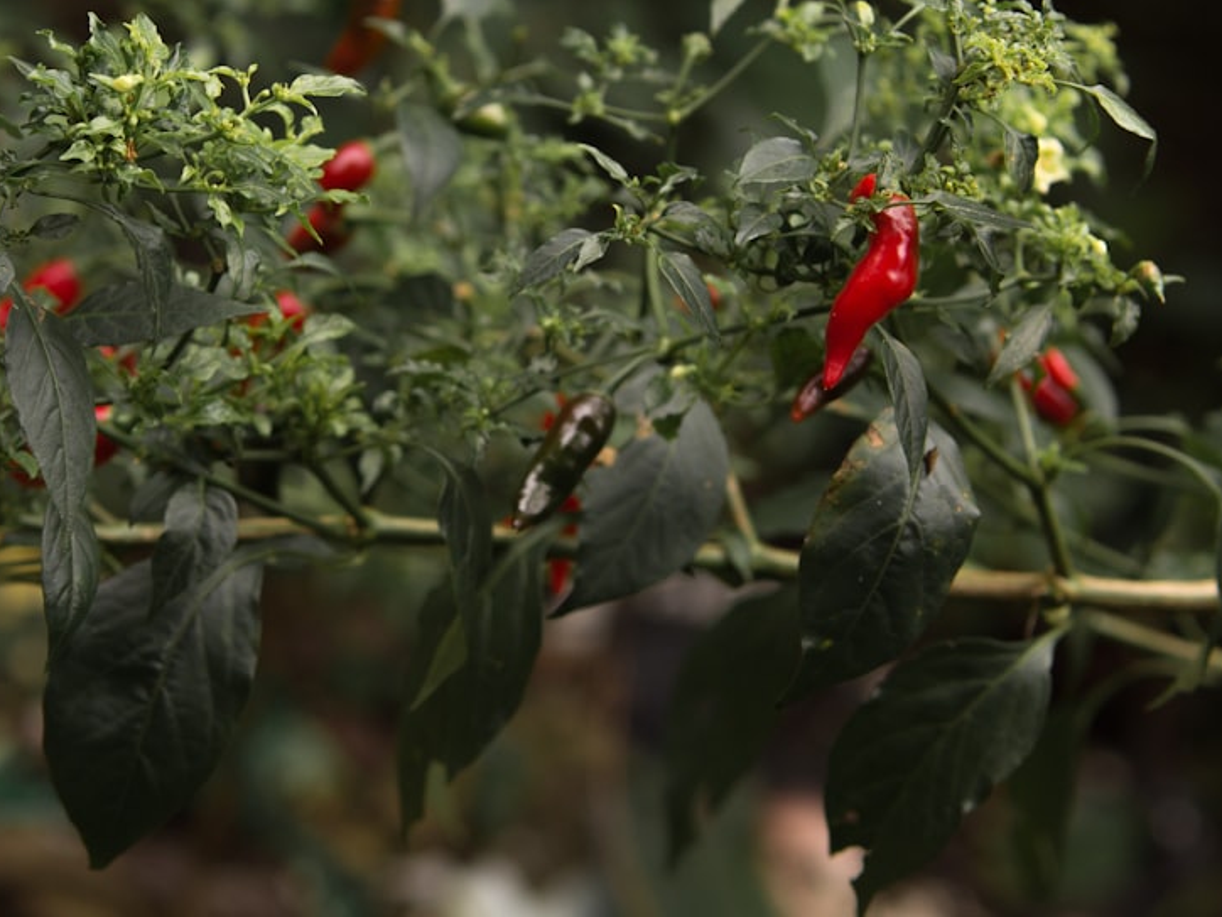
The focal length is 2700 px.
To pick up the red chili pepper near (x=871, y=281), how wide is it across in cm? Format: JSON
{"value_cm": 1.0}

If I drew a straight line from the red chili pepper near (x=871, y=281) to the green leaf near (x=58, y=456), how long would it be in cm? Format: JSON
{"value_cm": 12.6}

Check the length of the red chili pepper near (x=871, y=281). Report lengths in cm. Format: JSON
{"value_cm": 3.2}

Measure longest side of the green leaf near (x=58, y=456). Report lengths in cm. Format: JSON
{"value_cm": 5.0}

